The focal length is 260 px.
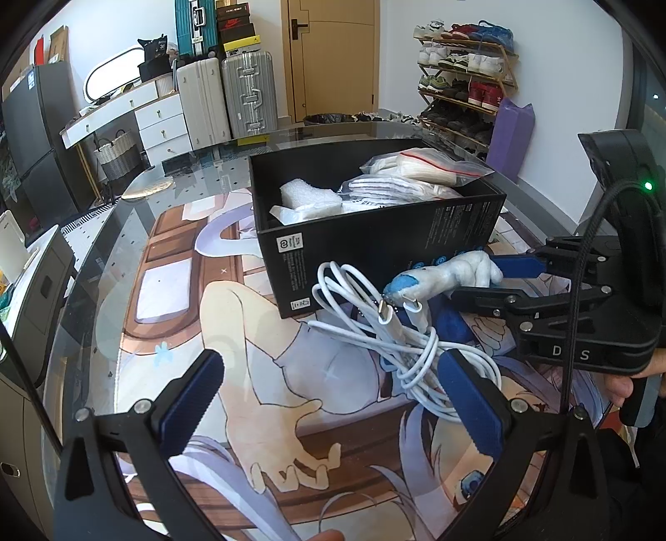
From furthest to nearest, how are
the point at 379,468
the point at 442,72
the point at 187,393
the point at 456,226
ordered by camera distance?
the point at 442,72
the point at 456,226
the point at 379,468
the point at 187,393

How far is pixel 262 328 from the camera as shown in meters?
0.165

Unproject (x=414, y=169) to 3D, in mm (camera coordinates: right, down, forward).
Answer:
(61, -78, 169)

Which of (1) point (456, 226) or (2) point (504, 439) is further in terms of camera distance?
(1) point (456, 226)

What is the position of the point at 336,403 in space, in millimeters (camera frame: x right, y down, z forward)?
(3, 71, 132)

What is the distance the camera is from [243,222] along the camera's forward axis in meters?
0.246

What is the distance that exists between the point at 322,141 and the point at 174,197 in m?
0.305

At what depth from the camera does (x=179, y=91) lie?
3.640 feet

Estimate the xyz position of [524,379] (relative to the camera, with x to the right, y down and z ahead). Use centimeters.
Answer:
(13.4, 7.1, 12.9)

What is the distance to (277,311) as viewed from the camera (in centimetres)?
17.4

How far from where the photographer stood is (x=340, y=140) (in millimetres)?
467

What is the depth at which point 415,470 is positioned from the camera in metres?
0.102

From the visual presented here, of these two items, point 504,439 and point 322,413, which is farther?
point 322,413

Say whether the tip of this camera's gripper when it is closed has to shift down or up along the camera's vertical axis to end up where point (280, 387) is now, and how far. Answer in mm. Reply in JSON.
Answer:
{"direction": "down", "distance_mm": 30}

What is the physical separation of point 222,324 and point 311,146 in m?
0.161

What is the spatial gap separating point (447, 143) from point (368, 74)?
7.144ft

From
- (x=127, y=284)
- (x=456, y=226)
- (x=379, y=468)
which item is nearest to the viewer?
(x=379, y=468)

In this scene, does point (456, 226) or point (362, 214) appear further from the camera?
point (456, 226)

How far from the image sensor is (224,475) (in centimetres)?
9.9

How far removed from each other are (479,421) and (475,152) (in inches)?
65.91

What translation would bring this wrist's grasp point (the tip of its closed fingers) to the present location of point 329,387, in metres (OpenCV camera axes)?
(-0.001, 0.029, 0.008)

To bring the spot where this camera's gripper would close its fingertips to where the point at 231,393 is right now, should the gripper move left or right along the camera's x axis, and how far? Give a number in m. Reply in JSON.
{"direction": "left", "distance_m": 0.060}

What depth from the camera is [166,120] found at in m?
1.211

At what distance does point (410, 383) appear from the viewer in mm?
117

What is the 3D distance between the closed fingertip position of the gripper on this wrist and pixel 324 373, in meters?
0.027

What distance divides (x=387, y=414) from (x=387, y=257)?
0.093m

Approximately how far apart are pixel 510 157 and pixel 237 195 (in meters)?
1.426
